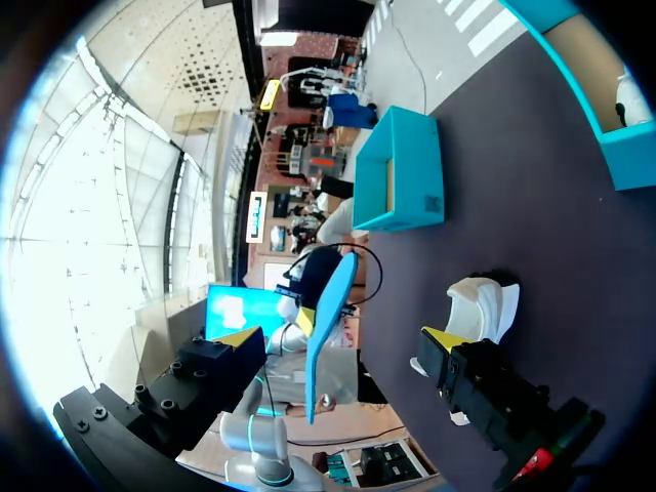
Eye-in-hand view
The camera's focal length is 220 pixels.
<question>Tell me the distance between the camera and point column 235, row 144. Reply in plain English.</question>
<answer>The scene depth at point column 235, row 144 is 6.0 m.</answer>
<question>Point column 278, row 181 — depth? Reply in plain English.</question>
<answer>As far as I can tell, point column 278, row 181 is 6.8 m from the camera.</answer>
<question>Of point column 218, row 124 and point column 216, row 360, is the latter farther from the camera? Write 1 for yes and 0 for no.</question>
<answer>0</answer>
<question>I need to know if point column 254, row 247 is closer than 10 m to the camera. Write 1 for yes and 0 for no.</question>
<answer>1</answer>
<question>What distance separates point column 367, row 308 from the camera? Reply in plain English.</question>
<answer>The scene depth at point column 367, row 308 is 1.0 m.</answer>
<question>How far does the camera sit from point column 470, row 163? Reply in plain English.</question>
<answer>Relative to the camera, point column 470, row 163 sits at a depth of 0.4 m.</answer>
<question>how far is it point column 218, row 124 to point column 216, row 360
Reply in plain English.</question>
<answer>From point column 218, row 124 to point column 216, row 360 it is 7.3 m.</answer>
